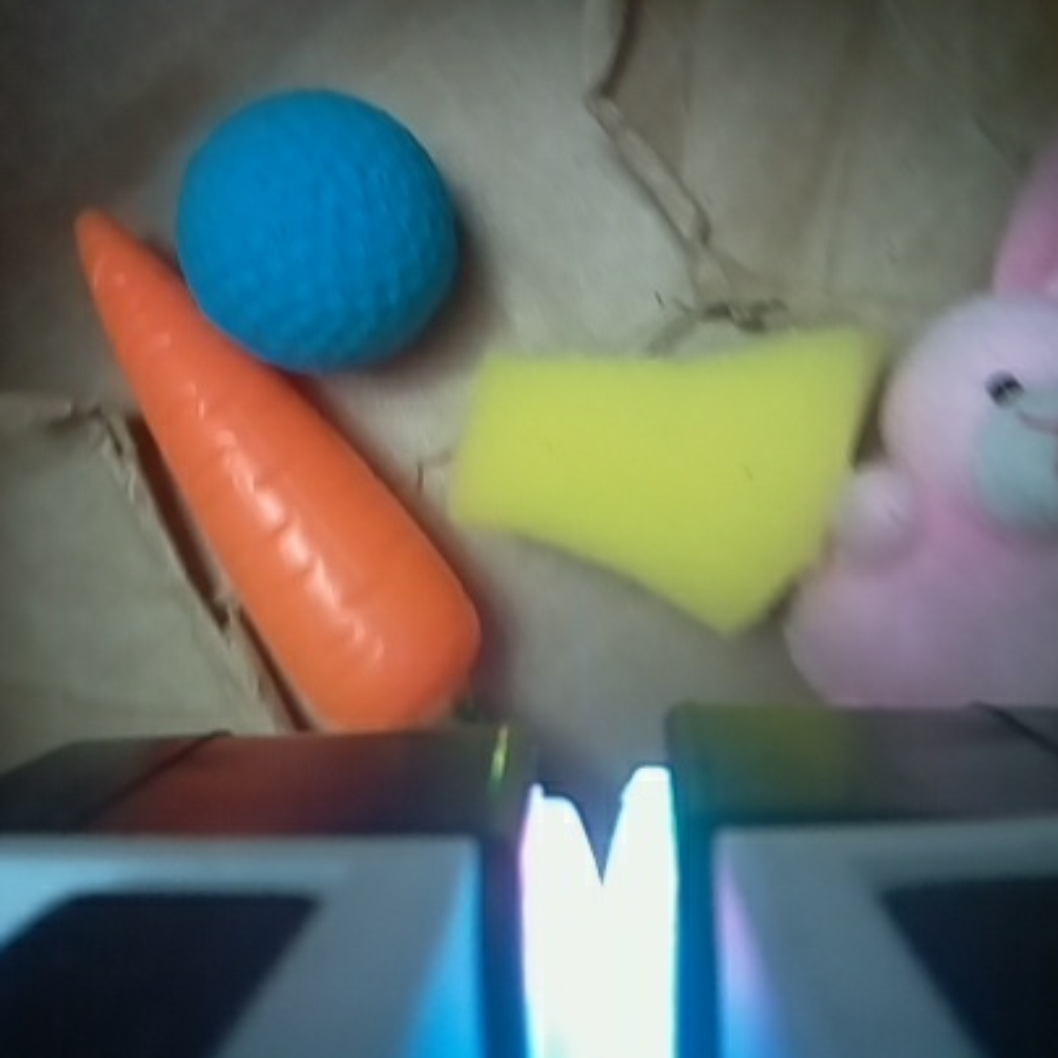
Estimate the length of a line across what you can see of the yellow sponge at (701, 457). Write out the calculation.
True size ≈ 5.1 cm
Endpoints: (477, 394), (834, 495)
Size in pixels = √((834 - 477)² + (495 - 394)²) = 371 px
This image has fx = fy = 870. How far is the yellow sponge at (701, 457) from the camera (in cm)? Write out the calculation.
Depth = focal length × true size / size in pixels = 870 × 5.1 / 371 = 12.0 cm
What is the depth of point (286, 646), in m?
0.126
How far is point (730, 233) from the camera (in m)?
0.139
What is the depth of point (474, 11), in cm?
13.8
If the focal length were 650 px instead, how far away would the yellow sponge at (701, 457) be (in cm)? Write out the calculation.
Depth = focal length × true size / size in pixels = 650 × 5.1 / 371 = 8.9 cm
